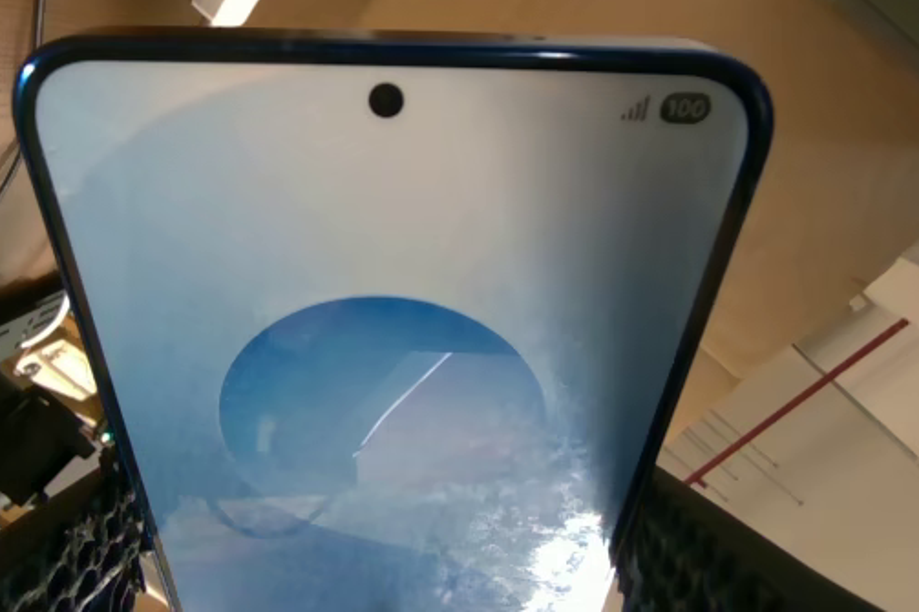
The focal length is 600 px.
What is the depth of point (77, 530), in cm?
7.4
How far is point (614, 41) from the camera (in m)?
0.061
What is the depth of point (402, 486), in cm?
9.2
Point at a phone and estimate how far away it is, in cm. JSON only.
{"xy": [395, 227], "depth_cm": 7.0}
